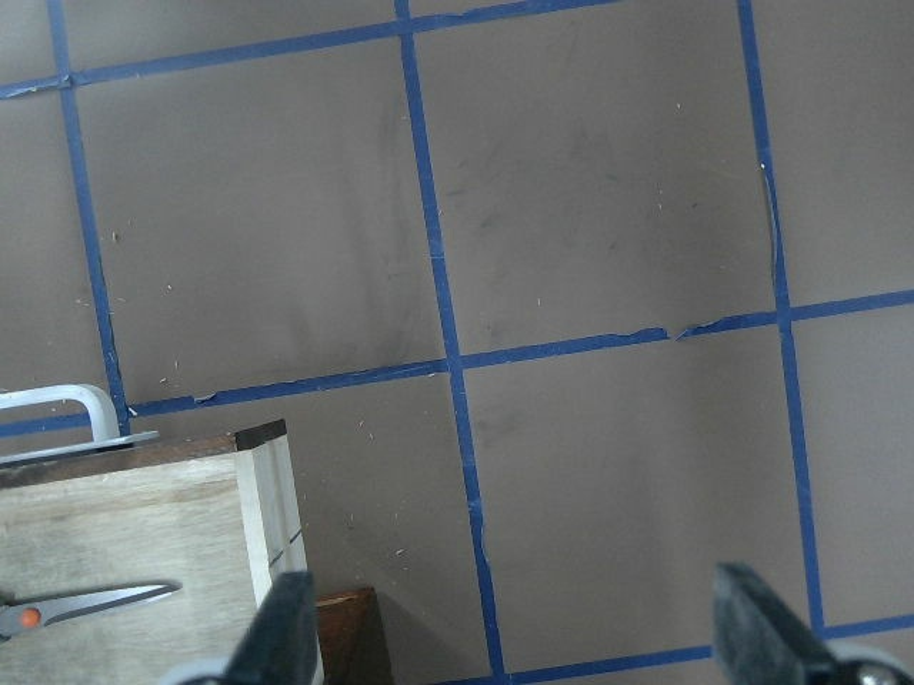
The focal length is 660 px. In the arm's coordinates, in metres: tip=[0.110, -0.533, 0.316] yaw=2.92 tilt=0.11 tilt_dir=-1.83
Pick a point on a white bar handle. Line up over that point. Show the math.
White bar handle: pixel (103, 417)
Going straight down, the gripper lands at: (480, 426)
Gap right in the image ≈ -0.226 m
Gap up in the image ≈ 0.022 m
Image right, in the arm's axes = (cos(yaw), sin(yaw)) = (cos(2.92), sin(2.92)) = (-0.976, 0.220)
Image up, in the arm's axes = (-sin(yaw), cos(yaw)) = (-0.220, -0.976)
Move = gap right · image right + gap up · image up = -0.226 · (-0.976, 0.220) + 0.022 · (-0.220, -0.976) = (0.216, -0.071) m
Target = tip + move = (0.110, -0.533) + (0.216, -0.071) = (0.326, -0.604) m
Length of the move = √(0.216² + (-0.071)²) = 0.227 m
Lined up to begin with (within 0.02 m)? 0.227 ≥ 0.02, so no
